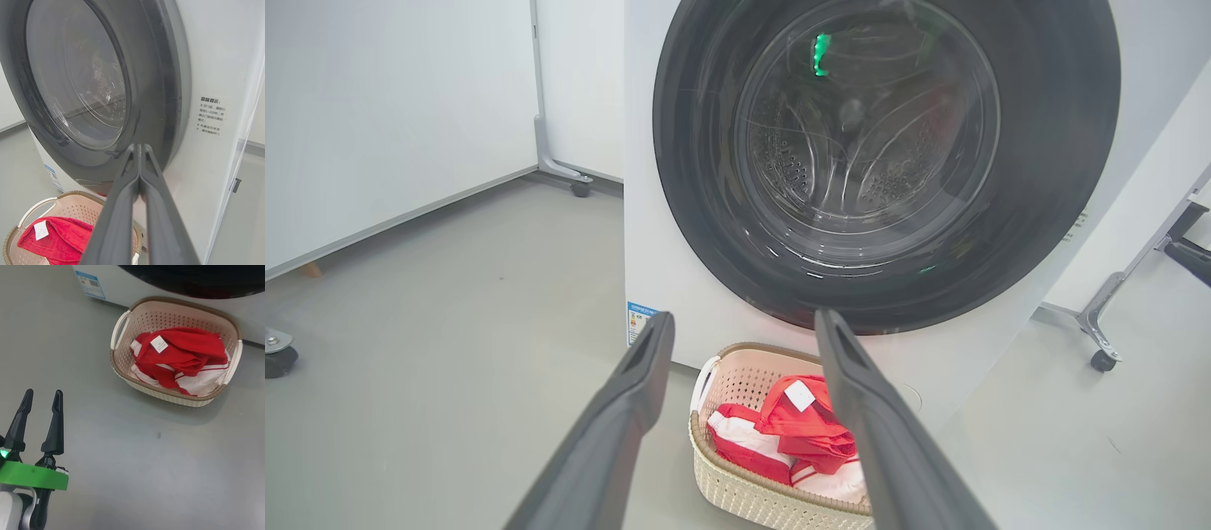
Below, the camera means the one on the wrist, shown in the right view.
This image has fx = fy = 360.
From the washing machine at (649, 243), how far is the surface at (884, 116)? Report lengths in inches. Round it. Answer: 15
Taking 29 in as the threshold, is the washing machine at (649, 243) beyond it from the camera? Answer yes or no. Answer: no
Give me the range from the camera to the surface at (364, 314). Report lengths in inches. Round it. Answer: 22
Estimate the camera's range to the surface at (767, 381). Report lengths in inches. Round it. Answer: 23
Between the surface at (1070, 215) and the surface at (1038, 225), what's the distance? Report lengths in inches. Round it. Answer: 1
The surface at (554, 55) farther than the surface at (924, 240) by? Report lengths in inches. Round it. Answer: 21
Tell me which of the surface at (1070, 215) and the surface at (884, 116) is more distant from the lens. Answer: surface at (884, 116)
